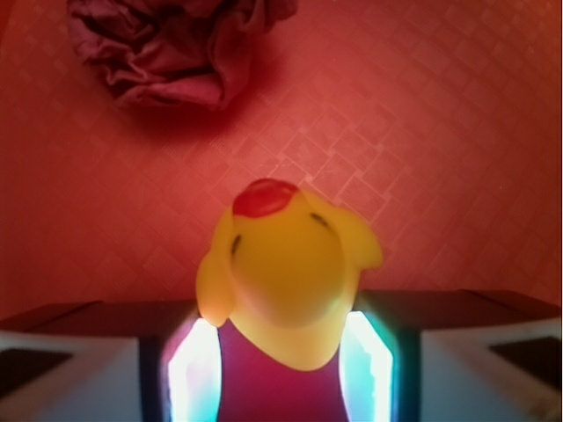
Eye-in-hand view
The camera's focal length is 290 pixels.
Let me know the depth of the point at column 444, row 39. [cm] -> That's 7.8 centimetres.
Camera-to-point at column 435, row 160 range? [cm] -> I'd estimate 7.4 centimetres.
For this image, determine the depth of the point at column 376, row 137. [cm] -> 7.5 centimetres from the camera.
how far away is the point at column 524, row 177 from the camera in this shot
[cm] -> Maybe 7.3 centimetres.
Say the depth of the point at column 37, row 70. [cm] -> That's 7.8 centimetres.
Please tell me the depth of the point at column 186, row 209 as seen from the camera. [cm] -> I'd say 7.3 centimetres.
